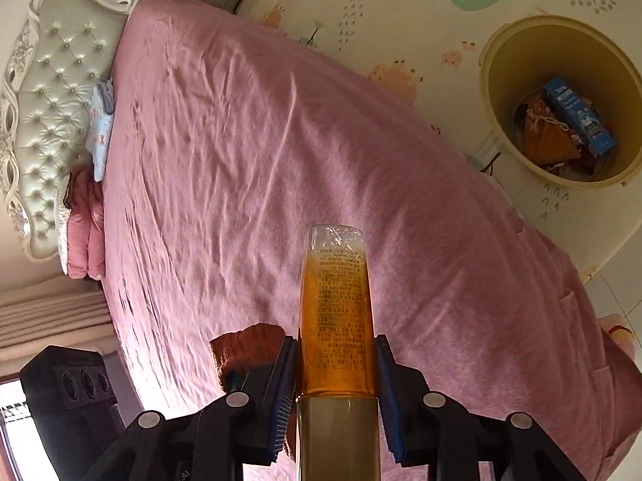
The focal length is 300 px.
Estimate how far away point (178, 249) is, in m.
0.461
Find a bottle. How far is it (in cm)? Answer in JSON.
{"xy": [339, 452], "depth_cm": 8.8}
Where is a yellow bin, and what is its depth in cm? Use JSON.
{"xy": [537, 60], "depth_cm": 33.5}
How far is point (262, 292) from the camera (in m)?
0.310
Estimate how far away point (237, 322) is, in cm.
35.3
